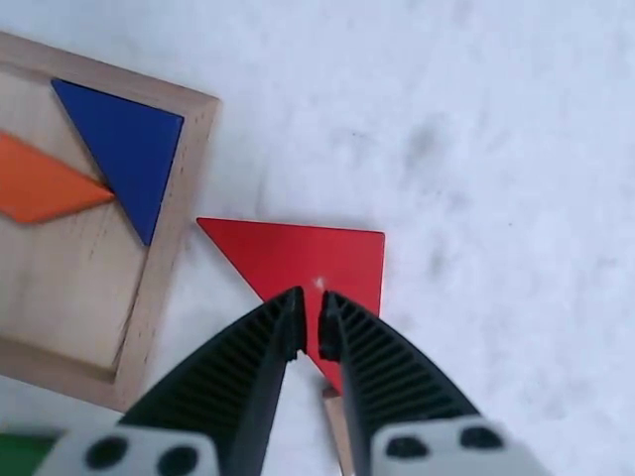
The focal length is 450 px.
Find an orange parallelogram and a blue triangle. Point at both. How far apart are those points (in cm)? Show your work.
Orange parallelogram: pixel (39, 182), depth ≈ 15.8 cm
Blue triangle: pixel (126, 145), depth ≈ 15.5 cm
Difference across the image ≈ 3.4 cm
Depth difference = 15.8 - 15.5 = 0.3 cm
Straight-line distance = √(difference across the image² + depth difference²) = √(3.4² + 0.3²) = 3.4 cm
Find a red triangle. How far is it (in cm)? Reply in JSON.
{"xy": [303, 254], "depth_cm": 16.2}
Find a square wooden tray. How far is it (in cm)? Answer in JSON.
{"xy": [163, 289], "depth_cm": 16.1}
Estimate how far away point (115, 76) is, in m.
0.154
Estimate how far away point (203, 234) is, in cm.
16.6
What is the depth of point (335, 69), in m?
0.163
